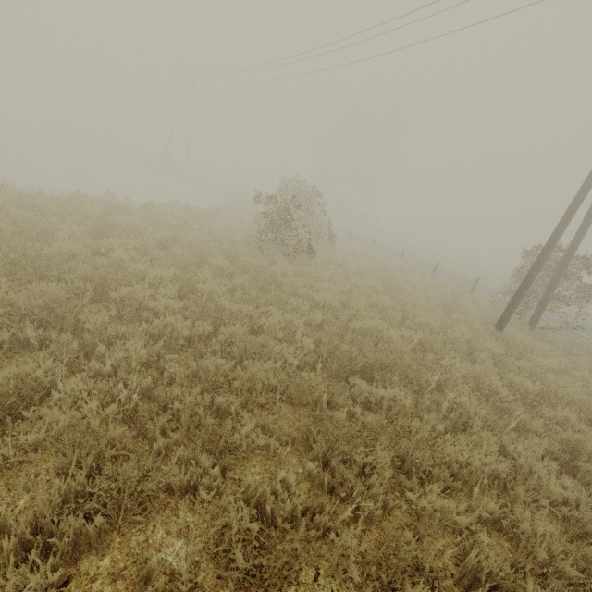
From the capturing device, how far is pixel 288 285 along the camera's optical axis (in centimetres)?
795

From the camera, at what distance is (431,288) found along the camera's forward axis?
14305mm

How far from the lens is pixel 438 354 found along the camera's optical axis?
270 inches

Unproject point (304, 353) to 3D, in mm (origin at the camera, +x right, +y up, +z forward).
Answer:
(153, -1009, 5164)

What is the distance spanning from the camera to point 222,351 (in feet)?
15.8

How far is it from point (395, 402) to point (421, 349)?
329cm

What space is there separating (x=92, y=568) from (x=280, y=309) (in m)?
5.03

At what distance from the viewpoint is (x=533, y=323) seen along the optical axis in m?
11.7

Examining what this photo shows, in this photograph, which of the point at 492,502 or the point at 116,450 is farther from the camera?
the point at 492,502

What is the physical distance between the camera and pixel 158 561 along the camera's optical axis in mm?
2230

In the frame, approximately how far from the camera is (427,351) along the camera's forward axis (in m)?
6.95

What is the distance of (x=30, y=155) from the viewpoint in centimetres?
2273

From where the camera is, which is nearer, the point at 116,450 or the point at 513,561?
the point at 116,450

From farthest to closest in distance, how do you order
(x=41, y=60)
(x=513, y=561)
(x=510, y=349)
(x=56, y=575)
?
(x=41, y=60) > (x=510, y=349) > (x=513, y=561) > (x=56, y=575)

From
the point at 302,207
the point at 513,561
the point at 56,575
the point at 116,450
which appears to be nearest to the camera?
the point at 56,575

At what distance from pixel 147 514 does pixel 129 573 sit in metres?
0.42

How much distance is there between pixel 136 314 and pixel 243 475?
3.72 meters

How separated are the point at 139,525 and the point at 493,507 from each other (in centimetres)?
374

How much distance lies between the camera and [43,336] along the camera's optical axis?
4016 millimetres

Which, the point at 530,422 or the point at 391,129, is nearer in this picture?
the point at 530,422
